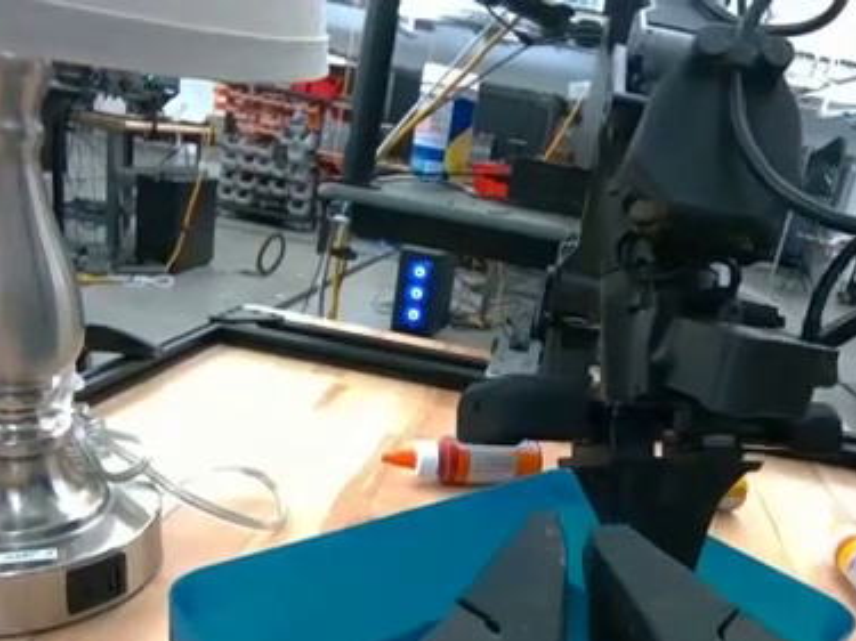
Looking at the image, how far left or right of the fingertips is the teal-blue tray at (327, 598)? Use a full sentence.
With respect to the gripper tips, the lateral displacement of the teal-blue tray at (327, 598) is 9.8 cm to the left.
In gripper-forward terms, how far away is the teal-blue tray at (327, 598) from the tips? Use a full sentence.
Ignoring sideways offset, the teal-blue tray at (327, 598) is ahead of the fingertips along the tool axis by 19.6 cm.
